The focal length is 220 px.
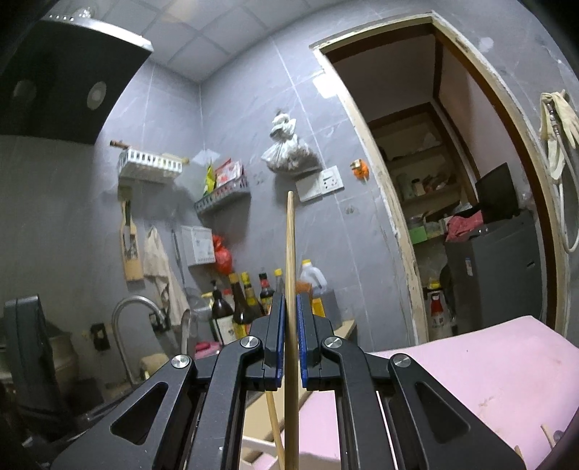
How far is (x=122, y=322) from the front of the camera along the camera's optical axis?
0.529 m

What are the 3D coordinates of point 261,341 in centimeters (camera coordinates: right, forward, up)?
(-1.0, 8.1, -3.9)

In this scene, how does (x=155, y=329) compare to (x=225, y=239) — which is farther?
(x=225, y=239)

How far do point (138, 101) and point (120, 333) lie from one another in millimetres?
1011

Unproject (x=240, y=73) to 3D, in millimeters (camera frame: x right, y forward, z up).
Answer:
(-268, 992, 966)

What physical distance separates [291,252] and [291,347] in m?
0.073

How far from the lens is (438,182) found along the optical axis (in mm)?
1602

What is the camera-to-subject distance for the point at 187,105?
1036 mm

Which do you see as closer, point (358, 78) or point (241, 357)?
point (241, 357)

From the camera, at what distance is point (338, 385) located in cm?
6.7

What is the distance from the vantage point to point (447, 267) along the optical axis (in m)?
1.270

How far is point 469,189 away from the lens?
54.31 inches

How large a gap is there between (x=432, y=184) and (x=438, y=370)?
187.4 cm

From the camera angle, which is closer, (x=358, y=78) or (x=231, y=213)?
(x=231, y=213)

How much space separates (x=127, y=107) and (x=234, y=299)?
980 millimetres

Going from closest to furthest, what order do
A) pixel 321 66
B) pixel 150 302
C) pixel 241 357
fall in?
pixel 241 357
pixel 150 302
pixel 321 66

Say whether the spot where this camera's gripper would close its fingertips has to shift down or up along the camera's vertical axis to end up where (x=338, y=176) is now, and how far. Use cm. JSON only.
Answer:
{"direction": "up", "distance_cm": 26.7}

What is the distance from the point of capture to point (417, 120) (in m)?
1.638

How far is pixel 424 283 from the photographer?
165.7cm

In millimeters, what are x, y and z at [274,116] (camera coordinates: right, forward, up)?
(-56, 880, 554)

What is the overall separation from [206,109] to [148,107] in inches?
15.77

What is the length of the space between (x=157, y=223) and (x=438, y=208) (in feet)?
6.653

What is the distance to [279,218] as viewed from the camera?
872mm

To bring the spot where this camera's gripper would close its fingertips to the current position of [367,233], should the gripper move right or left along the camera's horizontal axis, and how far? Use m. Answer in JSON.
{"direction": "right", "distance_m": 0.270}

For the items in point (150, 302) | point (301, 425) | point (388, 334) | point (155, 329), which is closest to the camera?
point (301, 425)

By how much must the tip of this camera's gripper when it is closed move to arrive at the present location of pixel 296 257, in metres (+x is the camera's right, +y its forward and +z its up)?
(0.035, 0.708, -0.024)

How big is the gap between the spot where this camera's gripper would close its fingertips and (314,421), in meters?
0.270
